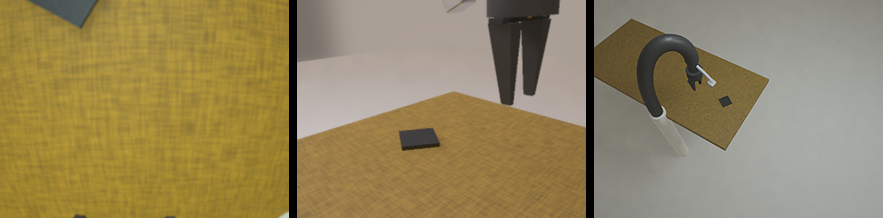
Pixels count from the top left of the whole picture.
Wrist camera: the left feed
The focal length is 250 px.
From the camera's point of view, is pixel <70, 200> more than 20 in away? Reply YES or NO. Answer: NO
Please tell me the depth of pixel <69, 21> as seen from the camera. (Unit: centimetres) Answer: Estimated at 18.5 cm.
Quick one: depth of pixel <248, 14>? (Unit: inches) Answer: Roughly 7.5 in from the viewpoint.
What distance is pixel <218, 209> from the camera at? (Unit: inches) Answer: I'd say 10.1 in.
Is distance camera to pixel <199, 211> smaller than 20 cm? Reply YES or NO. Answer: NO
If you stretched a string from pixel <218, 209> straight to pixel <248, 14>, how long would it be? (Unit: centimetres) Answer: 20.4 cm
